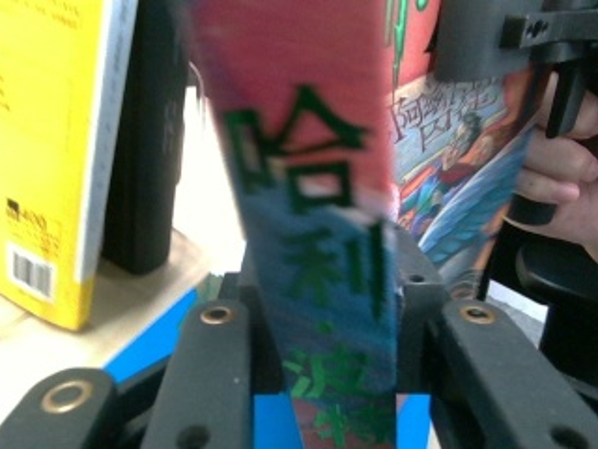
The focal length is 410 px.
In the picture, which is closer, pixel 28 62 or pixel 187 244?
pixel 28 62

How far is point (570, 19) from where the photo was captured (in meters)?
0.12

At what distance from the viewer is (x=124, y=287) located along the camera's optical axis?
29.1 cm

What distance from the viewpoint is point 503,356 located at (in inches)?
2.47

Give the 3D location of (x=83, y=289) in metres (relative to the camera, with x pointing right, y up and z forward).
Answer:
(-0.127, -0.038, 0.234)

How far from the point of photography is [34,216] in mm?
214

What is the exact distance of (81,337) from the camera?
9.85 inches

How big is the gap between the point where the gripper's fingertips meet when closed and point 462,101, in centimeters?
7.2

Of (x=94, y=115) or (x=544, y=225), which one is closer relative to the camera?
(x=94, y=115)

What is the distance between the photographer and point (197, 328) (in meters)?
0.07

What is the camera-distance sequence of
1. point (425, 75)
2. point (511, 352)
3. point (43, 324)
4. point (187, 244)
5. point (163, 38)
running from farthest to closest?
point (187, 244)
point (43, 324)
point (163, 38)
point (425, 75)
point (511, 352)

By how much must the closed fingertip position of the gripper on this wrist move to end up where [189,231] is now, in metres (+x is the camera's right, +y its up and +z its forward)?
(-0.105, 0.002, 0.250)

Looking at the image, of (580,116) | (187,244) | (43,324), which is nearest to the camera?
(580,116)

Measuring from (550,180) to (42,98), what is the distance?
9.56 inches

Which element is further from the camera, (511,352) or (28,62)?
(28,62)

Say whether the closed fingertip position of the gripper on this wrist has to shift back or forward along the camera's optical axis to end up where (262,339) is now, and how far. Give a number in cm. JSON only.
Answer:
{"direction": "back", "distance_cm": 3.4}

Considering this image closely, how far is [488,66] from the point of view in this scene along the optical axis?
11.3 centimetres

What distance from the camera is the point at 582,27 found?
0.12 meters

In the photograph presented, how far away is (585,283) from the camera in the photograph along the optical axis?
40.4 cm

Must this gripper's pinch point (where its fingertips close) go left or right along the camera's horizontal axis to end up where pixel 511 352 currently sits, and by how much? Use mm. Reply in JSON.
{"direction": "right", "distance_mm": 27}

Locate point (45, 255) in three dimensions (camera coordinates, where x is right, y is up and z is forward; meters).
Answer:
(-0.143, -0.017, 0.223)

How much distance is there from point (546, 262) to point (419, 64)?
1.295 ft

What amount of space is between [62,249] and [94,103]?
0.284 feet

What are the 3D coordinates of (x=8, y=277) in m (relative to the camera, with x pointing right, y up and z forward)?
(-0.177, -0.033, 0.240)

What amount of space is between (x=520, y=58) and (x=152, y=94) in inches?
7.01

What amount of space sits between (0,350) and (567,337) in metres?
0.49

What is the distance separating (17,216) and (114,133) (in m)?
0.08
